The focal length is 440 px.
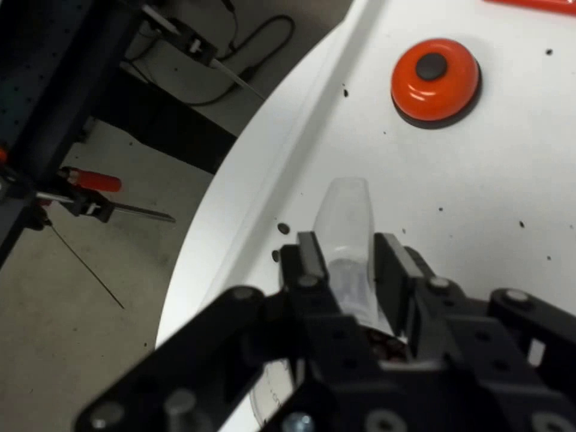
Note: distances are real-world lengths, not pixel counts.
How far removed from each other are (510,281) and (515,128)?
4.70 inches

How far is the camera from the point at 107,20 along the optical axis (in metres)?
0.396

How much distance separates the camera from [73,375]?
58.36 inches

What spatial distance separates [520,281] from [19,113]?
0.454 metres

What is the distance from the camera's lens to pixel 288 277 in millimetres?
141

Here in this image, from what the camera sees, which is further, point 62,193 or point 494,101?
point 62,193

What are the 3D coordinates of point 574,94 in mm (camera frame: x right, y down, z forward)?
(214, -91, 343)

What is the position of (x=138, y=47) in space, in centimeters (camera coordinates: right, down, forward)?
(-52.1, -59.1, 151.0)

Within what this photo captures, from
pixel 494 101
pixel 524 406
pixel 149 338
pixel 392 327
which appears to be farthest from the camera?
pixel 149 338

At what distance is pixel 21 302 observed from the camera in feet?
5.363

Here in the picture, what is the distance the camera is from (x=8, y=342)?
163.3 centimetres

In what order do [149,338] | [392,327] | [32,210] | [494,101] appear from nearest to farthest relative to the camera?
[392,327], [494,101], [32,210], [149,338]

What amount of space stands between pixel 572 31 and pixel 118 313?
1426 mm

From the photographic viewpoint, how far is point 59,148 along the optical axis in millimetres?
410

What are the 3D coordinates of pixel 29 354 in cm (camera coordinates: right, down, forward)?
(-95.8, 51.6, 158.1)

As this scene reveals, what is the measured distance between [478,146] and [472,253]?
8.6 cm

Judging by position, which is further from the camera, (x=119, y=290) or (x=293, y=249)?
(x=119, y=290)

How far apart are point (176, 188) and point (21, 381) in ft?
3.145

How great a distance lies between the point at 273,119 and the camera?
0.443 m

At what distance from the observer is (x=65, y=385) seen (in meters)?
1.491

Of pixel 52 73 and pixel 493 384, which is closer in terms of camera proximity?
pixel 493 384

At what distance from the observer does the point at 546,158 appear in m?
0.343

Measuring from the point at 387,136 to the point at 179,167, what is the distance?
3.649 ft
